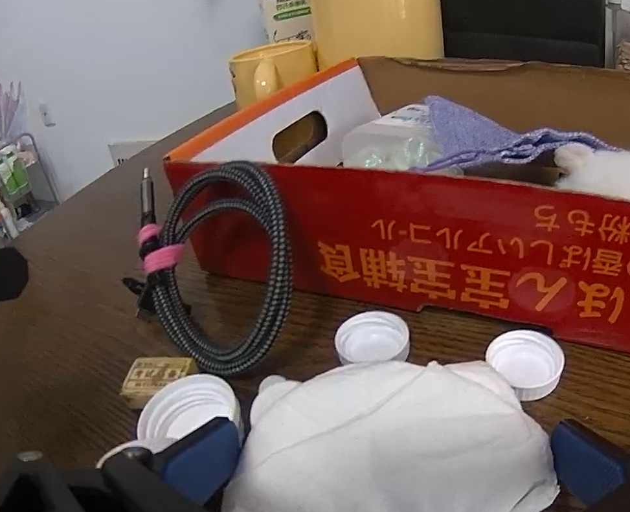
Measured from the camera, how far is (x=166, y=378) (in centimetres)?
19.3

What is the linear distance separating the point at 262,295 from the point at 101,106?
1230 millimetres

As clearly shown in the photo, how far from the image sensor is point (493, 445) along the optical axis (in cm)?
11.1

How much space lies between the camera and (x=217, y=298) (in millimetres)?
255

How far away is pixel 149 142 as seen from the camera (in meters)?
1.181

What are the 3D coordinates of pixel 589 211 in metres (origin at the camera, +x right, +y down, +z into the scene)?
(0.090, -0.017, 0.141)

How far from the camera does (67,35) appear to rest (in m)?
1.167

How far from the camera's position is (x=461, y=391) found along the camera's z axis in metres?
0.125

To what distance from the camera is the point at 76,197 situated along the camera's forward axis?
47.2 centimetres

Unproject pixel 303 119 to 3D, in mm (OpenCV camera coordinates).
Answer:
(-10, -98, 338)

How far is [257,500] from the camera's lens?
0.110 metres

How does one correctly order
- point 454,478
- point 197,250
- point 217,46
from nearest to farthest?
point 454,478 → point 197,250 → point 217,46

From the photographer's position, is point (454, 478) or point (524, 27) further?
point (524, 27)

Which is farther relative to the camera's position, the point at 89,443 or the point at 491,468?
the point at 89,443

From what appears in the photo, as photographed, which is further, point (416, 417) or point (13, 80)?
point (13, 80)

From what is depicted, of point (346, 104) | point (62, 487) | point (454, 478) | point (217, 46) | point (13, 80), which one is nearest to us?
point (62, 487)

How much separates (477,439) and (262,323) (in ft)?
0.300

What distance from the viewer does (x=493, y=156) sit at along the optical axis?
7.74 inches

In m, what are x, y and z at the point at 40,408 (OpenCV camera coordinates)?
(-0.147, 0.073, 0.213)

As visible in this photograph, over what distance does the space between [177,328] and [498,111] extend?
0.960 ft

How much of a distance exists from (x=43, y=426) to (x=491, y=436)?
0.206 meters

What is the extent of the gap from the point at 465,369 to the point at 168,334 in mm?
157

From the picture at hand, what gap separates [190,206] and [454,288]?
5.15 inches
